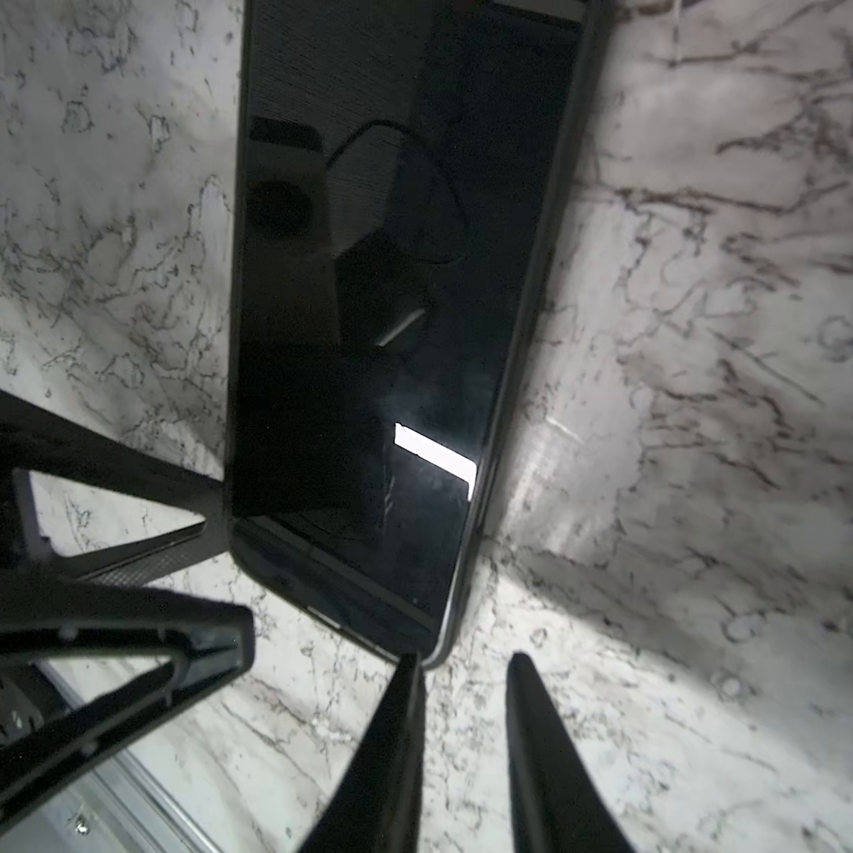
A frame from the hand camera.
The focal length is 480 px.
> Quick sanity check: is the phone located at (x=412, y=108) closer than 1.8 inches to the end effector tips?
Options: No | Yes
No
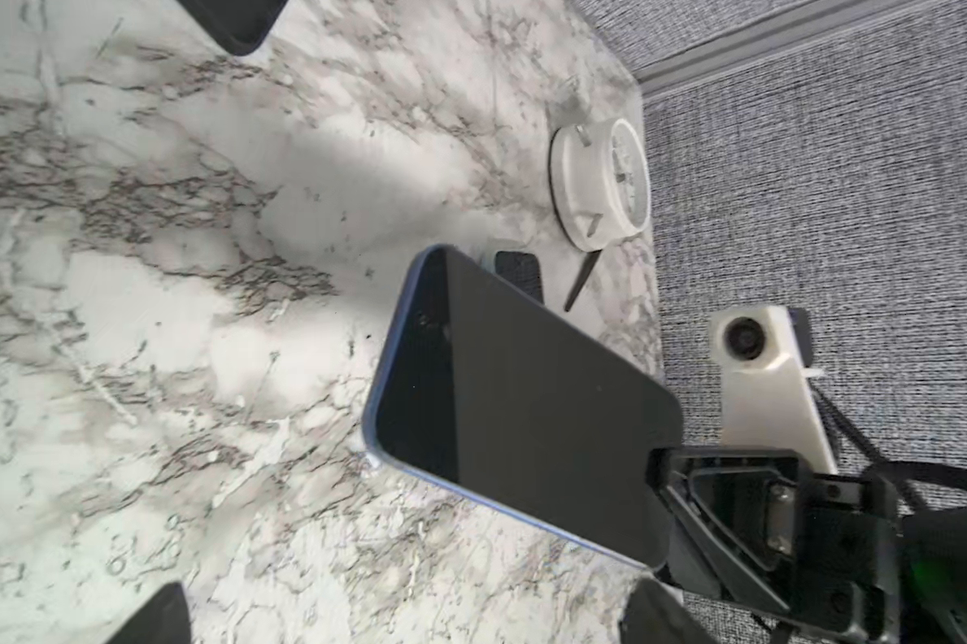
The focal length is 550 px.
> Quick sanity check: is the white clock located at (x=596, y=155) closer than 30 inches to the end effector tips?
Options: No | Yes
Yes
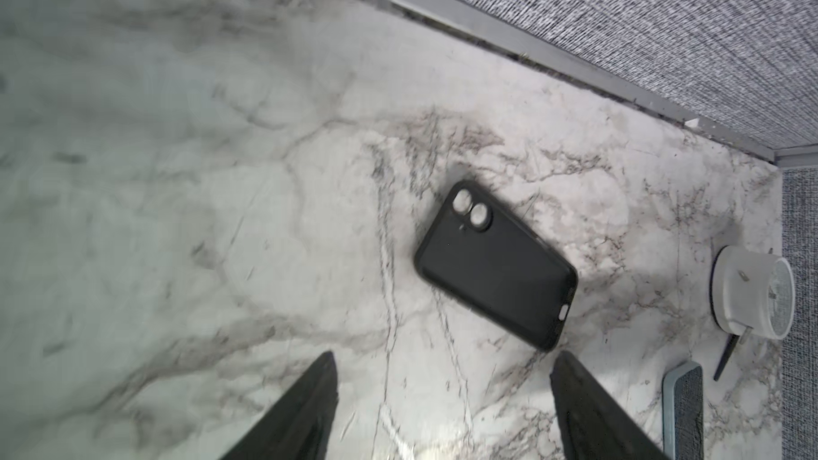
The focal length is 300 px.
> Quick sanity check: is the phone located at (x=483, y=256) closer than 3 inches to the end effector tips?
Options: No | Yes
No
